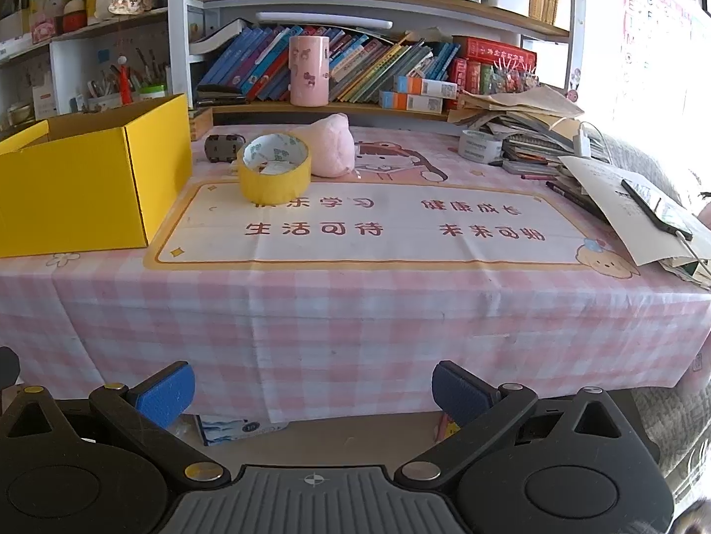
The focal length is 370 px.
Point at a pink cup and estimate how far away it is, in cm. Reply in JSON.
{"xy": [307, 50], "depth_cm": 67.0}
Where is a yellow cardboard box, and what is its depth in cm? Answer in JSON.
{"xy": [73, 182], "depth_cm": 27.2}
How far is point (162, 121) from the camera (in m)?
0.344
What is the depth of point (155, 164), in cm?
33.7
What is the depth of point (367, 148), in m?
0.600
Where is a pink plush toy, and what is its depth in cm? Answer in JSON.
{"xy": [329, 140], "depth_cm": 42.9}
